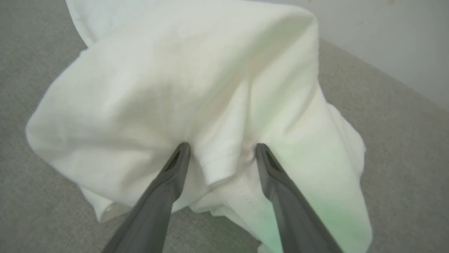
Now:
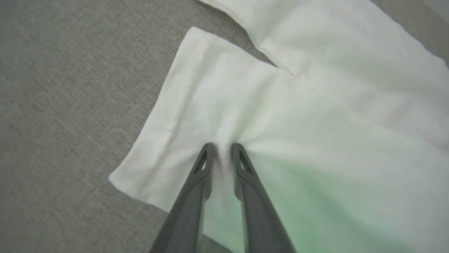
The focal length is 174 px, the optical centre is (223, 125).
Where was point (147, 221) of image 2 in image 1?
out of view
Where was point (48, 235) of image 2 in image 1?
out of view
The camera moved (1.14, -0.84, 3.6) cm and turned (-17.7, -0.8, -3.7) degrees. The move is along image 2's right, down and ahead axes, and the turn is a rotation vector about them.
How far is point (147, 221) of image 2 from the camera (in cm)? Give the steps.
In image 1: out of view, so can't triangulate
Depth ≈ 9.3 cm
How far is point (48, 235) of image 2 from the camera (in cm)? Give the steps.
In image 1: out of view, so can't triangulate
Depth ≈ 9.2 cm
